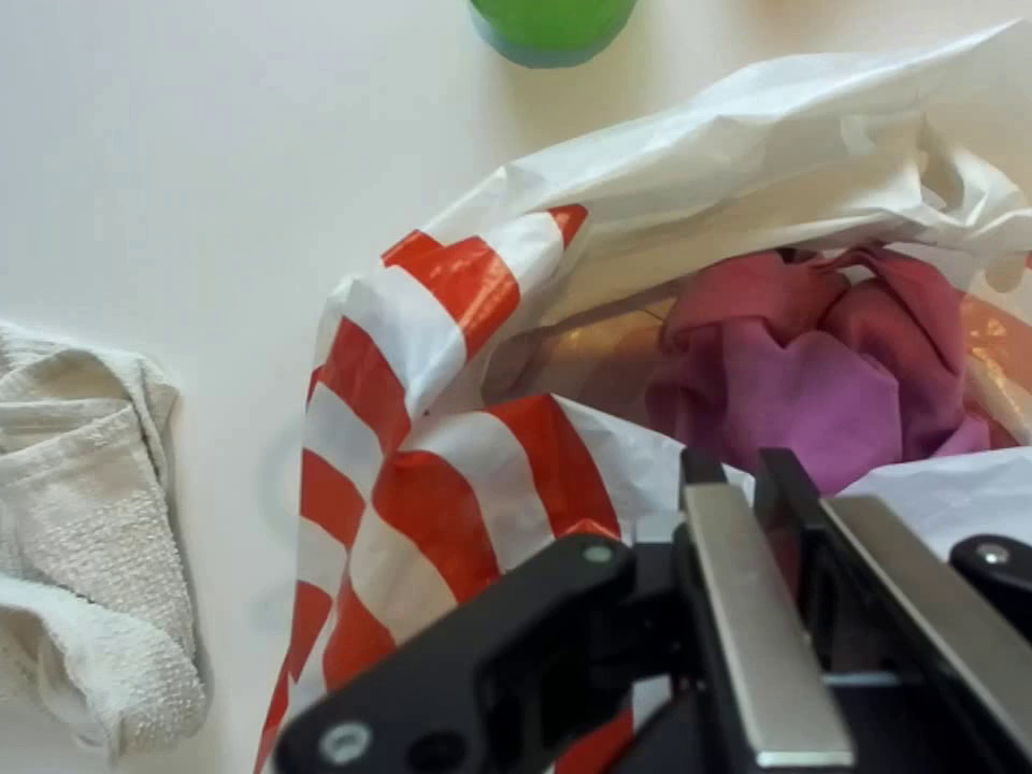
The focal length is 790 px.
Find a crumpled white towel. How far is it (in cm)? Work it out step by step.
Location: (44, 536)
Opposite edges: (56, 342), (56, 721)
Size in the image = 721 − 342 = 379 px
Real size ≈ 18.1 cm
Distance = focal length × real size ÷ size in the image = 790 × 18.1 ÷ 379 = 37.7 cm
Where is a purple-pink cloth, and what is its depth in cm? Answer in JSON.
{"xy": [810, 388], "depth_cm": 27.4}
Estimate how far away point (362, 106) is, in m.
0.378
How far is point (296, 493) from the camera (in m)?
0.395
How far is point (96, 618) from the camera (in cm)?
36.0
